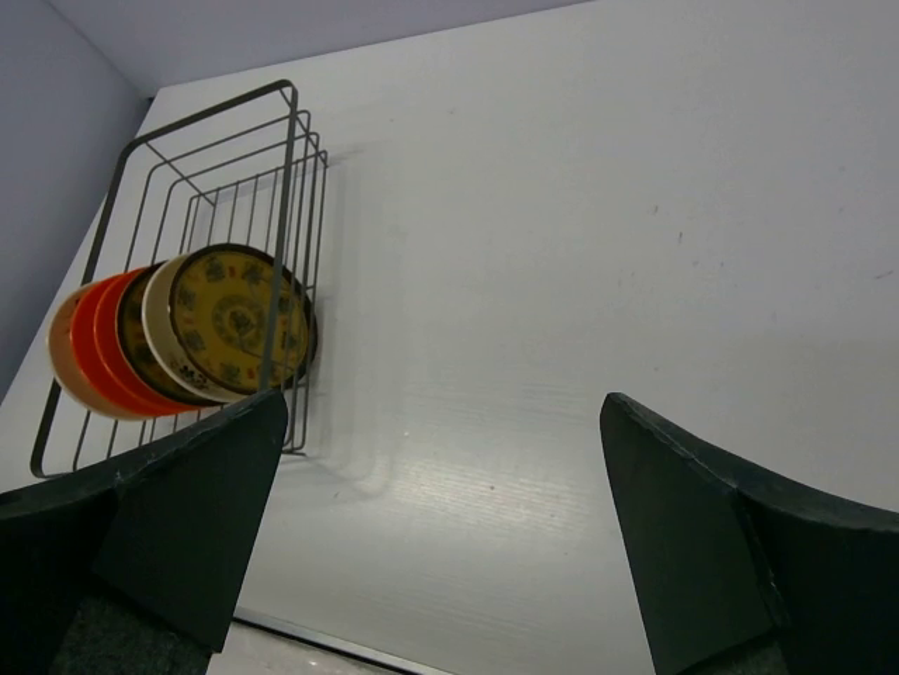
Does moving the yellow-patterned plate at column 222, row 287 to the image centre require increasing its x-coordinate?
yes
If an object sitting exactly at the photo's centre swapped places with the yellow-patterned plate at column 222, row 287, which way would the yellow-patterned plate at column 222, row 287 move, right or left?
right
